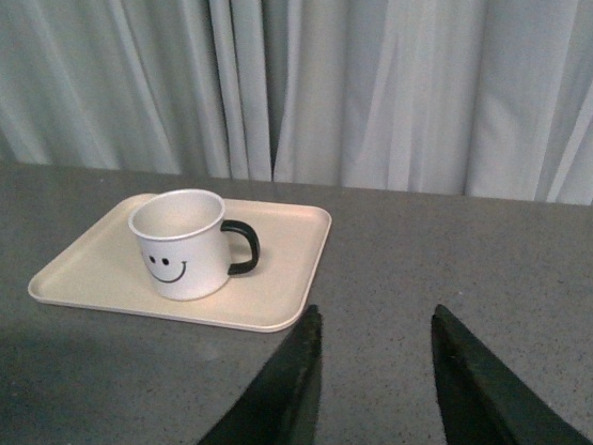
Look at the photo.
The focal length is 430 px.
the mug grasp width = 10 centimeters
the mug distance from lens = 46 centimeters
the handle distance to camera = 42 centimeters
